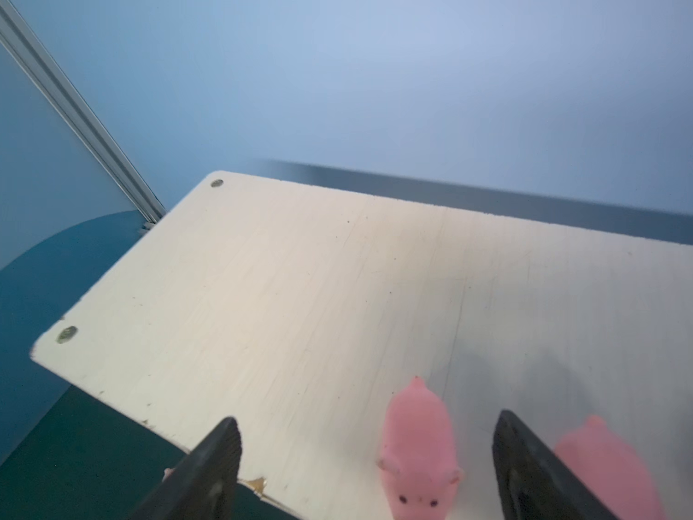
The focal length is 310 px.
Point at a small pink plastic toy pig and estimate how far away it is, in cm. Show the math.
Position in the image: (422, 473)
Edge pixels: (377, 465), (454, 446)
Apparent span = sqrt((454 - 377)**2 + (465 - 446)**2) = 79 px
True span ~ 3.2 cm
Distance from the camera = focal length * true span / apparent span = 310 * 3.2 / 79 = 12.6 cm
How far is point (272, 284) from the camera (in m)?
0.215
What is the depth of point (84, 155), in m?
0.572
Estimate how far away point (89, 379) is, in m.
0.187
